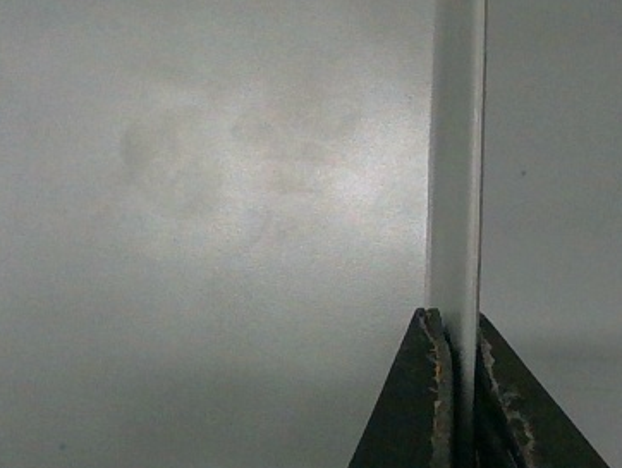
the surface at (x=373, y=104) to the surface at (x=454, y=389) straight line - 50 millimeters
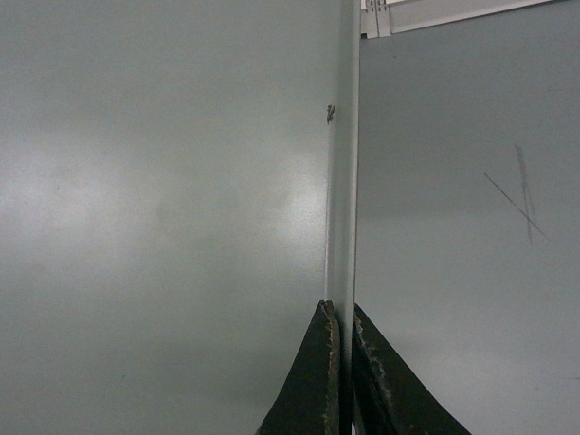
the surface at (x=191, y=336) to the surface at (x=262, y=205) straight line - 46 millimeters
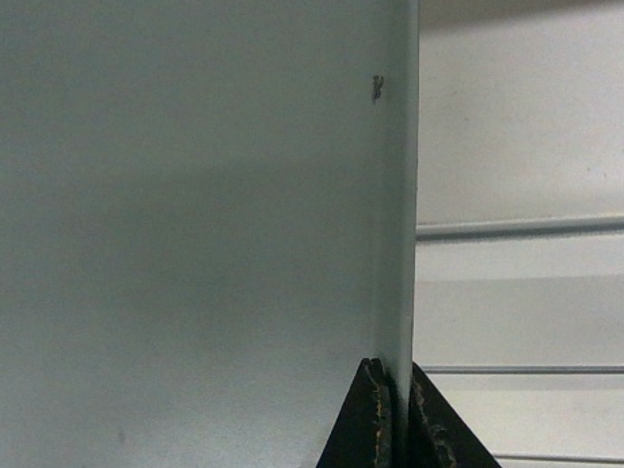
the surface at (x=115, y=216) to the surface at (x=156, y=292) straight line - 23 millimeters
